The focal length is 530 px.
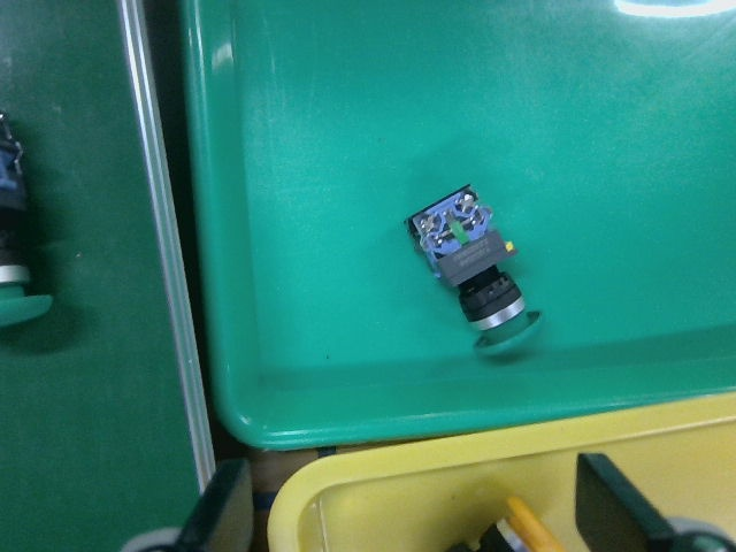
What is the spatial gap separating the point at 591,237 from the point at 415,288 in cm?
9.9

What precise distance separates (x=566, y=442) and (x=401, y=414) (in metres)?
0.081

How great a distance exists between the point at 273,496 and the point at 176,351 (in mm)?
118

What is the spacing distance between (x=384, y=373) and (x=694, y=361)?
17.2cm

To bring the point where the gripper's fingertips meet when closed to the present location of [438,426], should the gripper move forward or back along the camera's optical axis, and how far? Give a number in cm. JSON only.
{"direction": "forward", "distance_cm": 10.1}

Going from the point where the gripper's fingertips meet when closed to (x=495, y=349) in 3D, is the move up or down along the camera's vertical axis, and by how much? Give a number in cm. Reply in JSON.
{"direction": "up", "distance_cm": 2.2}

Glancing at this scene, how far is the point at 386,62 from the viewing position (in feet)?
0.892

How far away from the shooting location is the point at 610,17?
0.917 feet

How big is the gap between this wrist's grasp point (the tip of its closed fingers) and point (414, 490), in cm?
13.9

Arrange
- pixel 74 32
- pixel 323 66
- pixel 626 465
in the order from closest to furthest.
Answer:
pixel 74 32 → pixel 323 66 → pixel 626 465

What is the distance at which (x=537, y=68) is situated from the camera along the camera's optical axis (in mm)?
279

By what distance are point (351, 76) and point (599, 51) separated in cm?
13.2

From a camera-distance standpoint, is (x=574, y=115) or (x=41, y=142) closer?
(x=41, y=142)

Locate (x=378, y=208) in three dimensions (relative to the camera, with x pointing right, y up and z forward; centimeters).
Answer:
(0.4, 3.5, 27.7)

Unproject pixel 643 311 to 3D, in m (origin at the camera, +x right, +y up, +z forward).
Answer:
(0.149, -0.019, 0.291)

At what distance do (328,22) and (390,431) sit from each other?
0.205 m

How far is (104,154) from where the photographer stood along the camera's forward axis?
0.649ft

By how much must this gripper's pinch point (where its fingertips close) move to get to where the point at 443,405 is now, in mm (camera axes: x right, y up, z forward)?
(25, -7, 108)

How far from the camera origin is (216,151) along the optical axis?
25.1cm

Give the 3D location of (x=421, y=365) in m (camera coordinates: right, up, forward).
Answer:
(0.027, -0.047, 0.283)

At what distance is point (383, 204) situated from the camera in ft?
0.908

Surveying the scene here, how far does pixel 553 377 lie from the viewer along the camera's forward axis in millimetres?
284

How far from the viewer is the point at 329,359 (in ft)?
0.915

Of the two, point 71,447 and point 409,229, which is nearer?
point 71,447

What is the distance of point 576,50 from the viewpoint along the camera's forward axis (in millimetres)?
279

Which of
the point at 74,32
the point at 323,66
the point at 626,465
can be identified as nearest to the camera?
the point at 74,32

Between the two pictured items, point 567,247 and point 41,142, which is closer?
point 41,142
